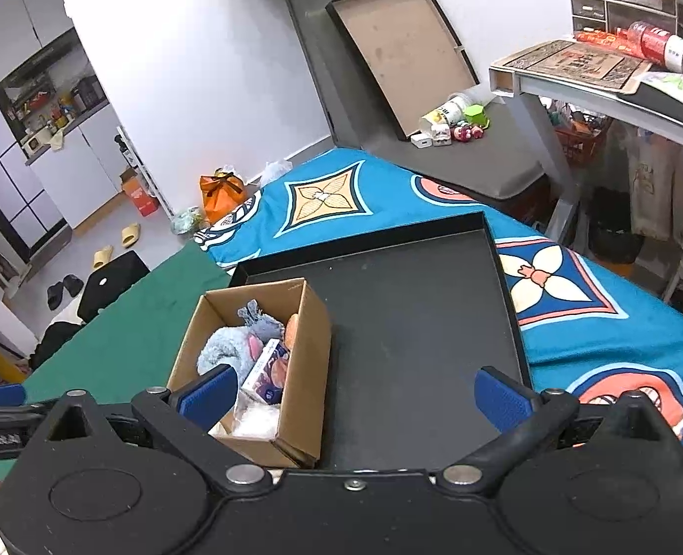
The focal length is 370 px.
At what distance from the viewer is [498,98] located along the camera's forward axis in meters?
0.912

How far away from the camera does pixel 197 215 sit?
1556mm

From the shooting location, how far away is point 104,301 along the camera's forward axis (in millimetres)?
1182

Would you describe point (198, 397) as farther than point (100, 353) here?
No

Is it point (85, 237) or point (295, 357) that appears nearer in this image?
point (295, 357)

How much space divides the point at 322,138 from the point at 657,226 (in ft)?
5.500

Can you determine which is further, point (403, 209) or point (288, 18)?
point (288, 18)

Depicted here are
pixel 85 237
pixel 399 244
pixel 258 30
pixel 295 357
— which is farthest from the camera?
pixel 85 237

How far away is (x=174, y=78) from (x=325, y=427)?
1556 millimetres

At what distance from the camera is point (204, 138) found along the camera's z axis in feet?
5.041

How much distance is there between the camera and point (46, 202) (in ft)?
7.919

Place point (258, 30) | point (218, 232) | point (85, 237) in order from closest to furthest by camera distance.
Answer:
point (218, 232) → point (258, 30) → point (85, 237)

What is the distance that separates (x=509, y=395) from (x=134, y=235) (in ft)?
7.261

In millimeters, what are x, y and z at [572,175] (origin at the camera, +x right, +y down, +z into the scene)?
(482, -215, 646)

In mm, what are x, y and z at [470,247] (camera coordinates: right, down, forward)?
(188, -43, 514)

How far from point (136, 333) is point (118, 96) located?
118.3 cm

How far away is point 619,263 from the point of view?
673mm

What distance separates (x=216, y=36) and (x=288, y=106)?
20.76 inches

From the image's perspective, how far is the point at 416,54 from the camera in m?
0.866

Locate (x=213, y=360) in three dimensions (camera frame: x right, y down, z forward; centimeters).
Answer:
(-15.3, 9.9, 41.4)

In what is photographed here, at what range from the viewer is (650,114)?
0.267 metres

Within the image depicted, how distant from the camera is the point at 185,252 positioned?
0.767 m

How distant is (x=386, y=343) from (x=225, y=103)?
1.500m
